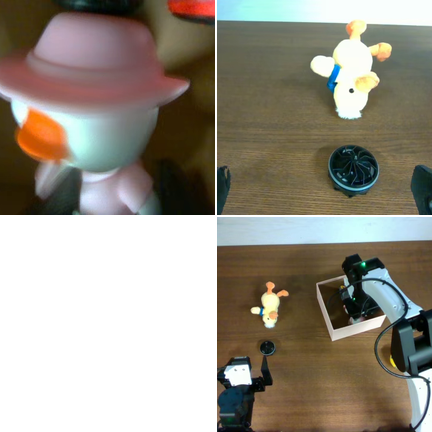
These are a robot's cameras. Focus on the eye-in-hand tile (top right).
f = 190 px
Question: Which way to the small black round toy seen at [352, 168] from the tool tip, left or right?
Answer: right

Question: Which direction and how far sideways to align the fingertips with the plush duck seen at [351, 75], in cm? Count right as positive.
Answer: 4.1

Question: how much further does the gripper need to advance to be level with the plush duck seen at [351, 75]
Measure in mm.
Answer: 192

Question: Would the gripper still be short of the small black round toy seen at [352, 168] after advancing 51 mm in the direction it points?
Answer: yes

